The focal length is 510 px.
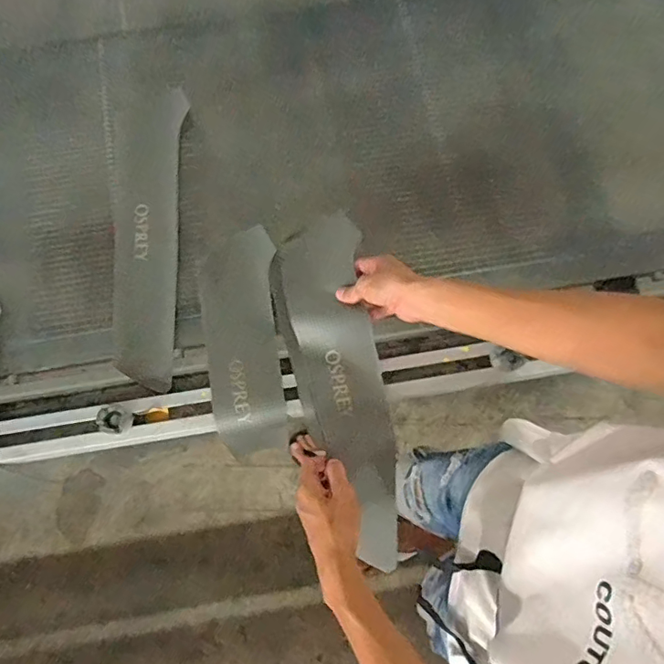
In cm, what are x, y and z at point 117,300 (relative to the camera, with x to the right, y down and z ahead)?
(-30.2, -4.5, 69.3)

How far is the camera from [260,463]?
1.348m

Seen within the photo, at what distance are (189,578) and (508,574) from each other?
1048mm

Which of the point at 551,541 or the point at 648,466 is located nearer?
the point at 648,466

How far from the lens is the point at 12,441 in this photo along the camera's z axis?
59.8 cm

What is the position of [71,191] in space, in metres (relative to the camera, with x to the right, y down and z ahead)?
(-0.384, -0.207, 0.726)

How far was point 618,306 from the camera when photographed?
0.446 meters

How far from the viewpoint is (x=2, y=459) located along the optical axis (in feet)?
1.949

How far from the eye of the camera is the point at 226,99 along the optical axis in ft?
2.590

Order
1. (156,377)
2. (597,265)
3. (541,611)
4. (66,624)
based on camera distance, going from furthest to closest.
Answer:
(66,624)
(597,265)
(156,377)
(541,611)

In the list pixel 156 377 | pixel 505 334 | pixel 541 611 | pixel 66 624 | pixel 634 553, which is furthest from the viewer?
pixel 66 624

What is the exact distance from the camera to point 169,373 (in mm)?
660

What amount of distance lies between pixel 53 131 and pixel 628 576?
857mm

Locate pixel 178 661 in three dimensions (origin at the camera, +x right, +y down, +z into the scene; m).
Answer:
(-0.382, 0.818, 1.207)

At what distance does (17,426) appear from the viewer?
607mm

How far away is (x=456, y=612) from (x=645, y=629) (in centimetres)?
30.9

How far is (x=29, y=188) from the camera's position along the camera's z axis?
28.25 inches

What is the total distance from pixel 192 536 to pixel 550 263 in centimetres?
106.6

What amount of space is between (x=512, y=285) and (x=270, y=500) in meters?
0.874

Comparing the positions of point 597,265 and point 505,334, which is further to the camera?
point 597,265

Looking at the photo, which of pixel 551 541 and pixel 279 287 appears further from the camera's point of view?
pixel 279 287

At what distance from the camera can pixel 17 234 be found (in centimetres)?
70.8

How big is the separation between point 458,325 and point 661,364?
188 millimetres
